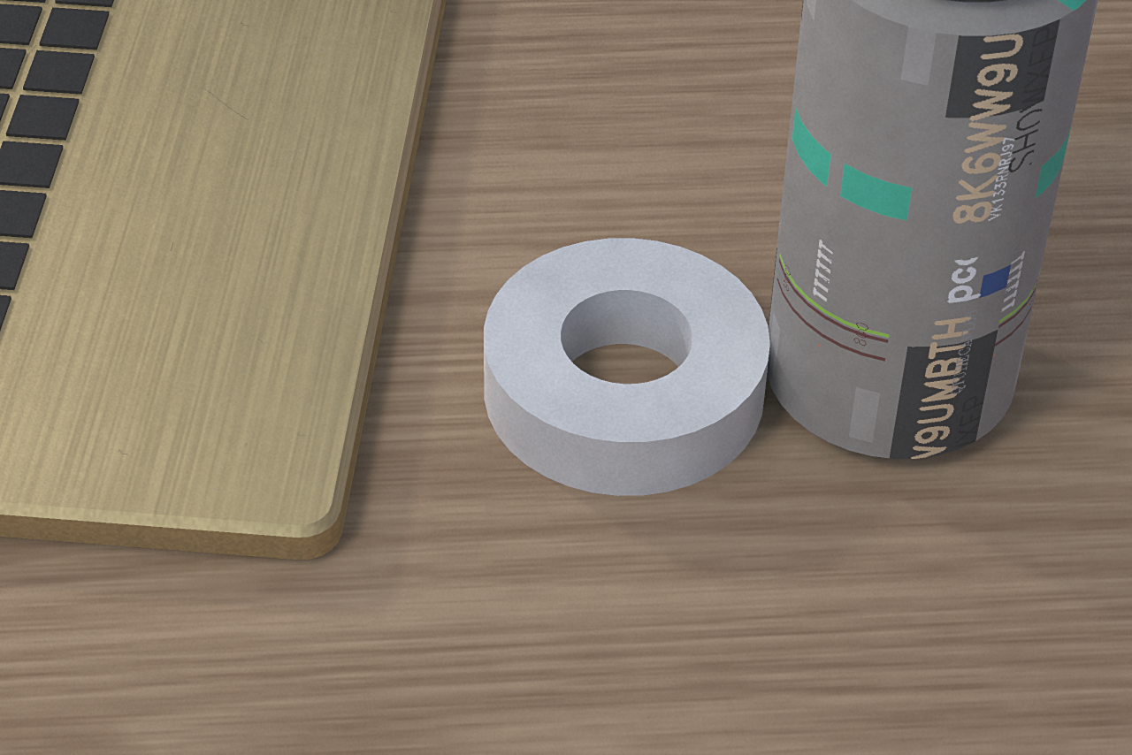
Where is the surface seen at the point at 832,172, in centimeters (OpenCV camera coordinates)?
(5.8, -4.5, 54.5)

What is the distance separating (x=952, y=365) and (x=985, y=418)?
28mm

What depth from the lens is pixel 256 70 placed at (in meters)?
0.684

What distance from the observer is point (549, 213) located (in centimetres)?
66.3

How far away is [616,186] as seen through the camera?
0.671 meters

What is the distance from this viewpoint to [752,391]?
1.948 ft

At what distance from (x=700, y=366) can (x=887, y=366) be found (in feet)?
0.157

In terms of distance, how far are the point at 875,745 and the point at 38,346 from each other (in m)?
0.224

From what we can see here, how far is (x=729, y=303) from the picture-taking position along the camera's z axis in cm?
61.4

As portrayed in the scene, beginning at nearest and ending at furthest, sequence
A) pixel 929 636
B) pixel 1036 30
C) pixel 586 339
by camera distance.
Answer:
pixel 1036 30 < pixel 929 636 < pixel 586 339

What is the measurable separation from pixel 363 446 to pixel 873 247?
0.447ft

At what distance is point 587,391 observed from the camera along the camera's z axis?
59.3 centimetres

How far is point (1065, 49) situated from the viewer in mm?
518

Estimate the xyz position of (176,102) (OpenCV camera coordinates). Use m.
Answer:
(-0.105, -0.074, 0.674)

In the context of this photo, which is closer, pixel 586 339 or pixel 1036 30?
pixel 1036 30

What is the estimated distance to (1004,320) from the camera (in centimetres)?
57.3

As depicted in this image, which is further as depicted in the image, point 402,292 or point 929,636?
point 402,292

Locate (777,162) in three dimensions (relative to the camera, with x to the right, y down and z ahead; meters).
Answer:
(0.057, -0.058, 0.679)

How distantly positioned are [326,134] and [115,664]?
171 millimetres

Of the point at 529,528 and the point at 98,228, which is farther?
the point at 98,228

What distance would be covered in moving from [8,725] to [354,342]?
0.420 ft

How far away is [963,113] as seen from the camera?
0.519 m

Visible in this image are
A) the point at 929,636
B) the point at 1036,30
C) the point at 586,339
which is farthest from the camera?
the point at 586,339
